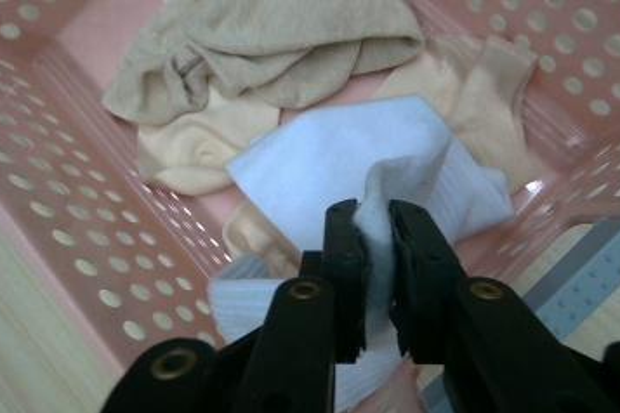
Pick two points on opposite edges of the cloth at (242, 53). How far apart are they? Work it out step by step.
True size ≈ 16.5 cm
Edge pixels: (118, 68), (421, 32)
Size in the image = √((421 − 118)² + (68 − 32)²) = 305 px
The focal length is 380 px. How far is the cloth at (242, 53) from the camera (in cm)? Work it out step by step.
Depth = focal length × true size / size in the image = 380 × 16.5 / 305 = 20.6 cm
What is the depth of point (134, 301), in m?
0.143
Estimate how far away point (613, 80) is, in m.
0.149
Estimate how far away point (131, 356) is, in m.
0.122
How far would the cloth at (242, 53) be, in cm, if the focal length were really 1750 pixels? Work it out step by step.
Depth = focal length × true size / size in the image = 1750 × 16.5 / 305 = 94.7 cm
